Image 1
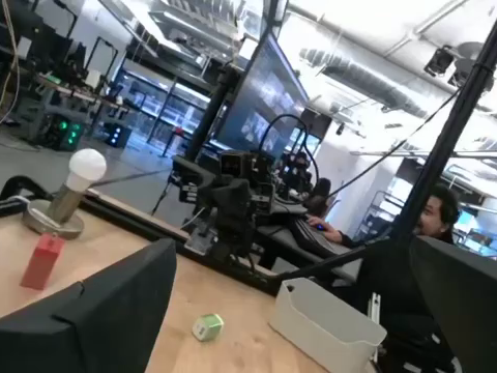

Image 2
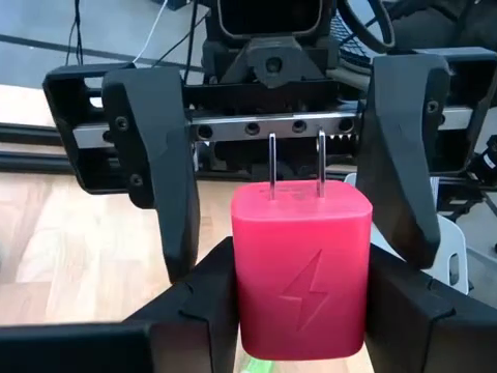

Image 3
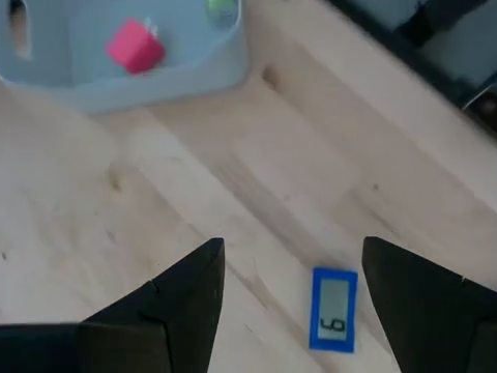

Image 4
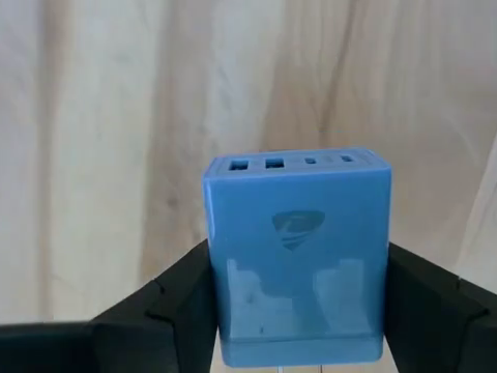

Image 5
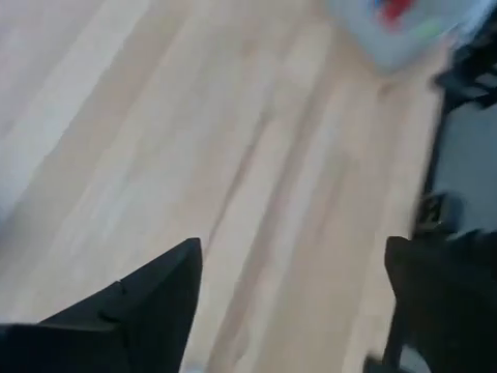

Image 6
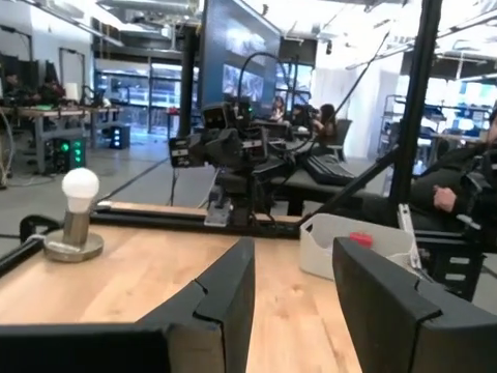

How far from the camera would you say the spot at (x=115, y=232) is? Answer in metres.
0.72 m, roughly.

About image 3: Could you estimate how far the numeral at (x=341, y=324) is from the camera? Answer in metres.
0.26 m, roughly.

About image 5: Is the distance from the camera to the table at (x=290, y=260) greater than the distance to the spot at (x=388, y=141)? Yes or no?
no

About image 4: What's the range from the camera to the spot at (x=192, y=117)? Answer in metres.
The spot at (x=192, y=117) sits about 0.14 m away.

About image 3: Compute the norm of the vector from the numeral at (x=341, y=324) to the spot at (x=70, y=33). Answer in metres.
They're about 0.37 m apart.

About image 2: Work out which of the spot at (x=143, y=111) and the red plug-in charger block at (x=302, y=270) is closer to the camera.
The red plug-in charger block at (x=302, y=270) is closest.

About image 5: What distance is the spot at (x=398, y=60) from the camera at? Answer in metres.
Looks like 0.43 m.

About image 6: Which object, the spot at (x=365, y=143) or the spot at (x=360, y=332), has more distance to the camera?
I think the spot at (x=365, y=143).

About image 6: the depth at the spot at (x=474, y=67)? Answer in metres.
It's about 4.80 m away.

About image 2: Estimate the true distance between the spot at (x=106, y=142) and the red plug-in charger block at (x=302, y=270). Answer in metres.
Somewhere around 0.11 m.

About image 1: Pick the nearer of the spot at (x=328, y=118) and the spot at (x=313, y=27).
The spot at (x=313, y=27), it seems.

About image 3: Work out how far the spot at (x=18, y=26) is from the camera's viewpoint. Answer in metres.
I'd estimate 0.36 m.

